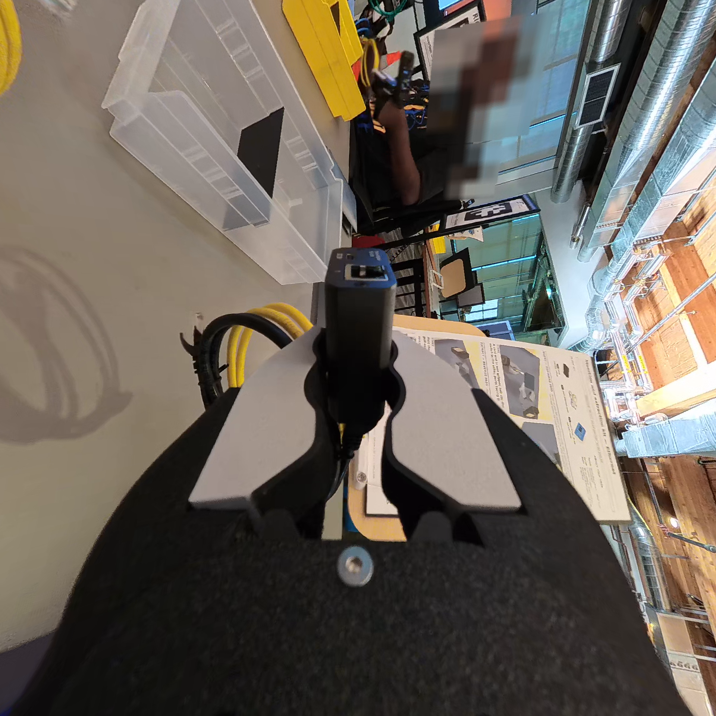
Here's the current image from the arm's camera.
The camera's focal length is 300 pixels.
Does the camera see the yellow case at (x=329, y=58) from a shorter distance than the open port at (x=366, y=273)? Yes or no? no
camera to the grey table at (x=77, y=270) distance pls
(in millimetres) 239 millimetres
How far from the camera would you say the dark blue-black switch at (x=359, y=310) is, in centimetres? 9.0 centimetres
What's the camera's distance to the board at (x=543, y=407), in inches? 19.7 inches
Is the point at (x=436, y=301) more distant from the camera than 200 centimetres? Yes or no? yes
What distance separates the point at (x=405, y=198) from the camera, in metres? 1.375 metres
